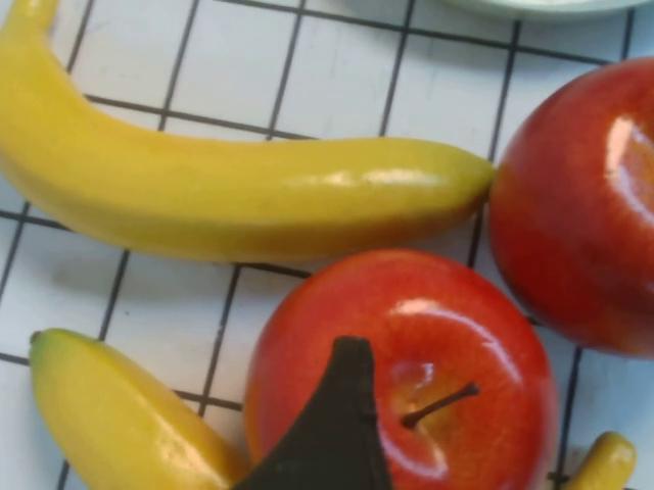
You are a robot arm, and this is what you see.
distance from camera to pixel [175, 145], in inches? 7.5 inches or so.
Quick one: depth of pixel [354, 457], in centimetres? 6.9 centimetres or so.
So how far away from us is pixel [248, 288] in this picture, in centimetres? Depth: 22.1 centimetres.
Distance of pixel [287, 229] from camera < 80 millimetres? no
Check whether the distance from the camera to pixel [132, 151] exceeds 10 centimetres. yes
